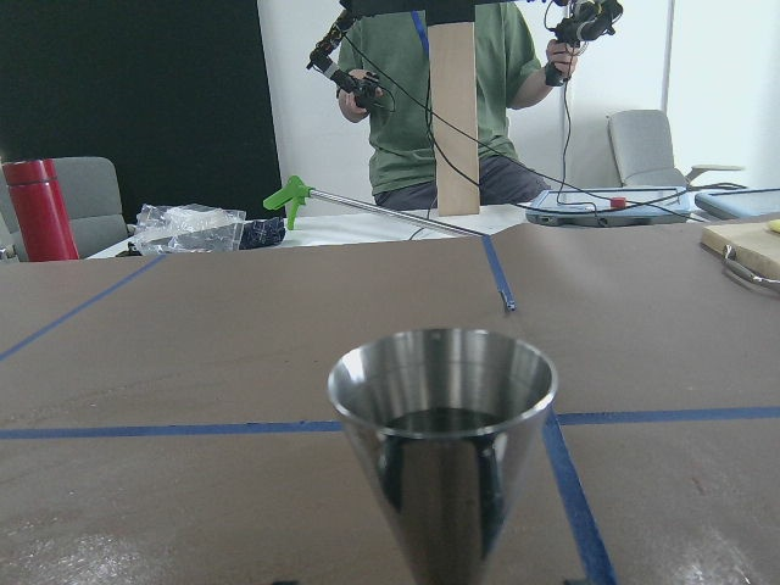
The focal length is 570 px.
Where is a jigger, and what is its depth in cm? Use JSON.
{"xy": [443, 408], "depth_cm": 13.9}
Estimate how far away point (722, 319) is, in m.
0.404
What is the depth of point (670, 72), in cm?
237.0
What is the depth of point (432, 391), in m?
0.139
